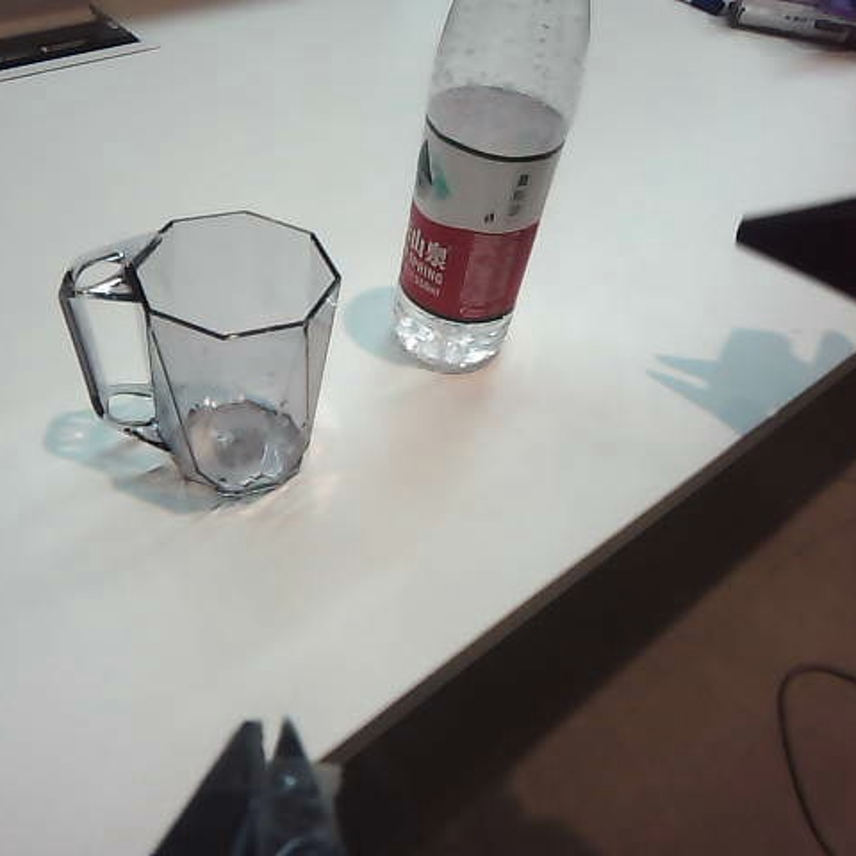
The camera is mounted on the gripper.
Question: How far does the hand have to reach forward to get level with the mug? Measure in centimetres. Digits only.
Answer: 25.6

Question: How far is the bottle at pixel (512, 54) in front of your fingers, counting only the direction they point? Measure in centimetres. Digits only.
Answer: 28.9

Question: Do we move right or left to line up with the bottle at pixel (512, 54)?
Answer: right

Question: Tell me whether the mug is left or right of the end effector.
Answer: left

